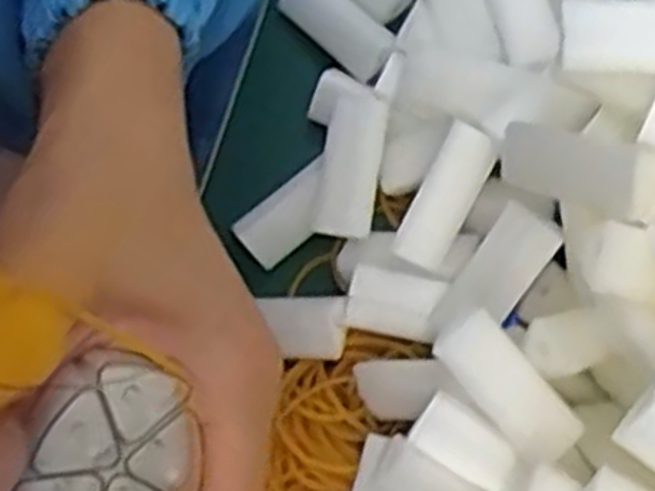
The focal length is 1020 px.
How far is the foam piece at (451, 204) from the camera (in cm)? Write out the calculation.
Endpoints: (480, 130), (411, 264)
True span ≈ 4.9 cm
Span in pixels = √((480 - 411)² + (264 - 130)²) = 151 px
Depth = focal length · true span / span in pixels = 1020 · 4.9 / 151 = 33.1 cm
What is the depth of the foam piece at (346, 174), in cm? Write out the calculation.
Endpoints: (363, 93), (339, 237)
True span ≈ 4.9 cm
Span in pixels = √((363 - 339)² + (237 - 93)²) = 146 px
Depth = focal length · true span / span in pixels = 1020 · 4.9 / 146 = 34.2 cm
